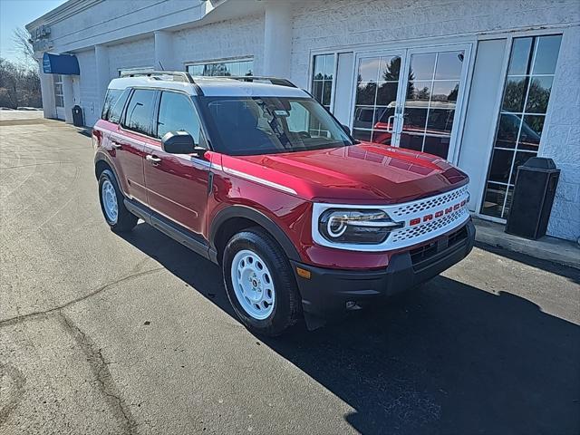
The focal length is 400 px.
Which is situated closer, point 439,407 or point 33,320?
point 439,407

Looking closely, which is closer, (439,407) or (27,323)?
(439,407)

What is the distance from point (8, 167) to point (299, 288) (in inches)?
402

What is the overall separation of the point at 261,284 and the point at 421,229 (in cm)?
127

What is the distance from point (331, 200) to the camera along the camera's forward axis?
2607 millimetres

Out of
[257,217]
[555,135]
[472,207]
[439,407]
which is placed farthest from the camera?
[472,207]

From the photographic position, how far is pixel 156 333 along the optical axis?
321 centimetres

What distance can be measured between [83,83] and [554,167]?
22204 millimetres

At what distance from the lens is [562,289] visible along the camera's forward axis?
4129 mm

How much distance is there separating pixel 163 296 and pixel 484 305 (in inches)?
119

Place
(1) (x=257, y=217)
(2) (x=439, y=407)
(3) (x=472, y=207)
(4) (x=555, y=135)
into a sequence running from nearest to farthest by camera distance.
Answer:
(2) (x=439, y=407)
(1) (x=257, y=217)
(4) (x=555, y=135)
(3) (x=472, y=207)

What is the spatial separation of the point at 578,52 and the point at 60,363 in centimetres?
632

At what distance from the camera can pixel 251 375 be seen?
2.76 metres

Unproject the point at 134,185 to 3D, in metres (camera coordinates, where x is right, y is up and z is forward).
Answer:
(-1.84, 0.38, 4.75)

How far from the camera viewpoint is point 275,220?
112 inches

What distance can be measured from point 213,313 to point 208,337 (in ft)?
1.25

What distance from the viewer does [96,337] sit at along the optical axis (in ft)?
10.3

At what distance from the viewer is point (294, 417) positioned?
2412 millimetres

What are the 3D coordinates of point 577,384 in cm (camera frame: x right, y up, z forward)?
(196, -114, 273)

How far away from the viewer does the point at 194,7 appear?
425 inches

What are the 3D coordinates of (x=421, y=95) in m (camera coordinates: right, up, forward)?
(2.19, 2.02, 6.65)

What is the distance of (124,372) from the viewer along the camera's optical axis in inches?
108

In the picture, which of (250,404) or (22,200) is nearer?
(250,404)
